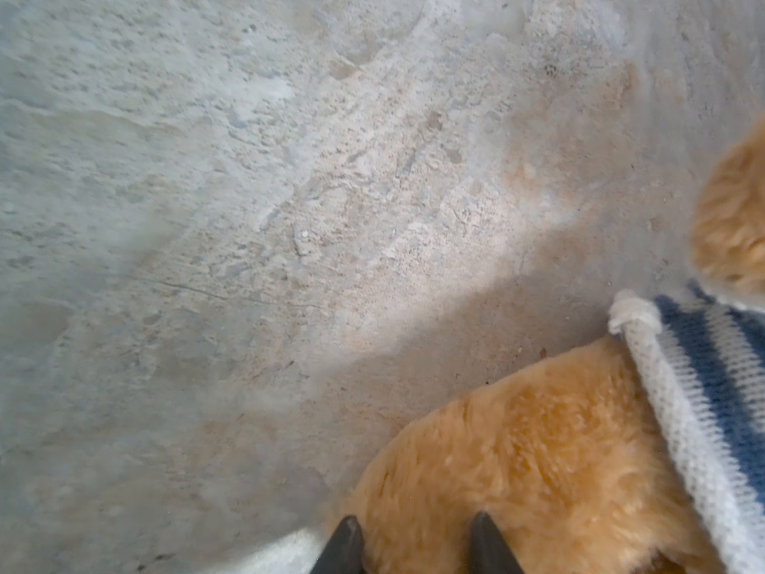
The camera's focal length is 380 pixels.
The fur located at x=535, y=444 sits 3.8 in from the camera.
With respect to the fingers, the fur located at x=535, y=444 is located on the right.
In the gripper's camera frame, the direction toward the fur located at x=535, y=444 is up.
